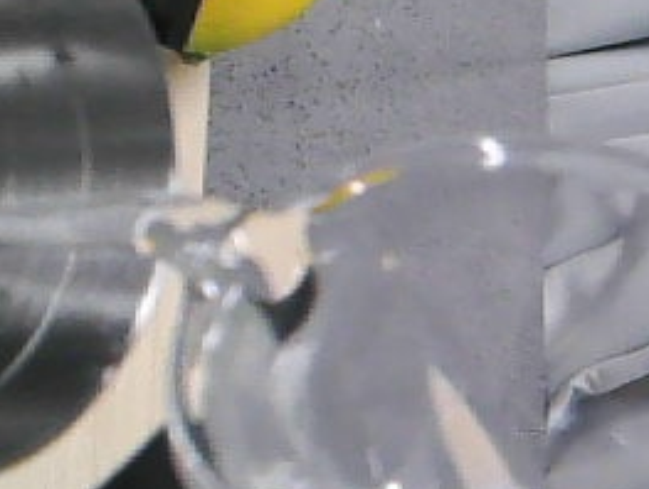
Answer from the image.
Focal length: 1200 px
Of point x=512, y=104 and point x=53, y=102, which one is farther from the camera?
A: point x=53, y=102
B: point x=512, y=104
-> B
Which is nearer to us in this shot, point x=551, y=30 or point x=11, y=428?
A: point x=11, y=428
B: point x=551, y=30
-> A
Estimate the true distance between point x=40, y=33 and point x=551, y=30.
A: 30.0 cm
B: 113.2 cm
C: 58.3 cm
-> C
